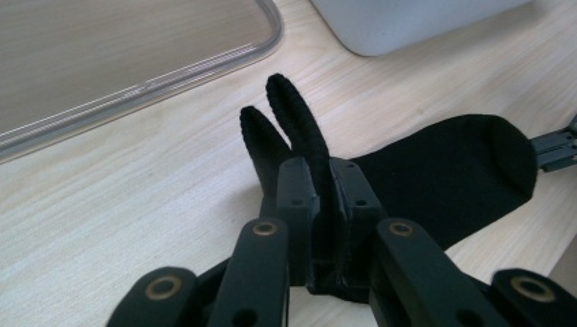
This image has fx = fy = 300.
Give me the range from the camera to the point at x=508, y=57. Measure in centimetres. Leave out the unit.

30.0

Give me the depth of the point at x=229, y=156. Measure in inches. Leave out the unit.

7.5

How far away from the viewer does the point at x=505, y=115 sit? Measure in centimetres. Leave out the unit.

26.6

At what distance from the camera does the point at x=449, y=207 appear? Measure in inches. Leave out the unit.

8.2

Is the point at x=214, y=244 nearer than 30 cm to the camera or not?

yes

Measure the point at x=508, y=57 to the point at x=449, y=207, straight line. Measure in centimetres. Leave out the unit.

20.0

